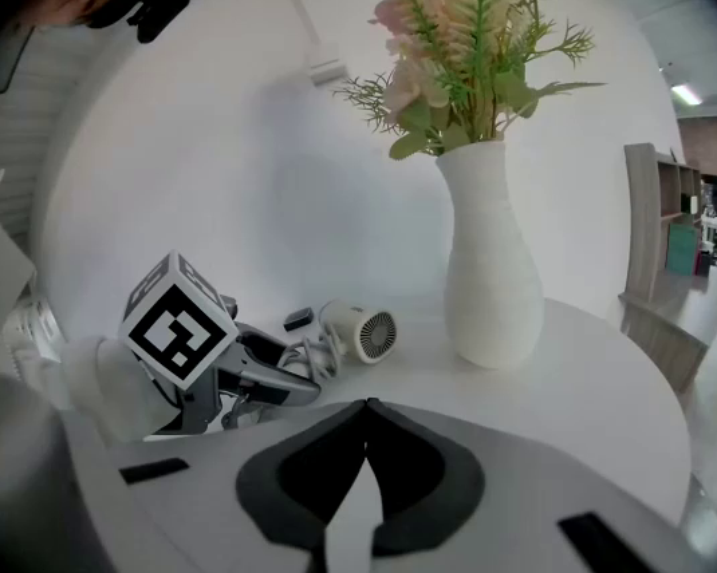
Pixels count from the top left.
the point at 311,143 behind the dryer located at 357,332 (depth) - 19.7cm
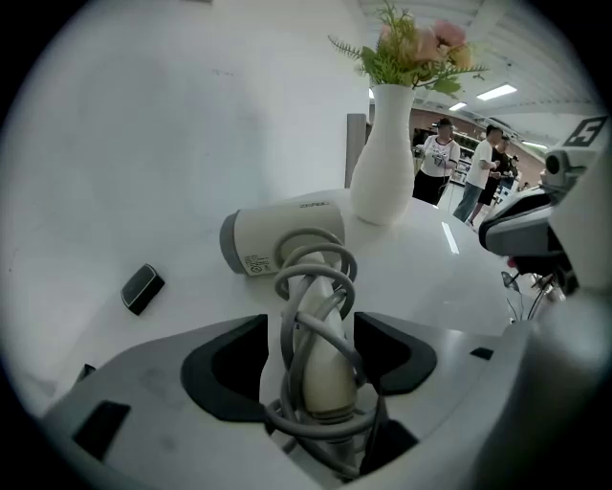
the point at 366,278 behind the handle located at 320,354 (depth) - 7.3cm
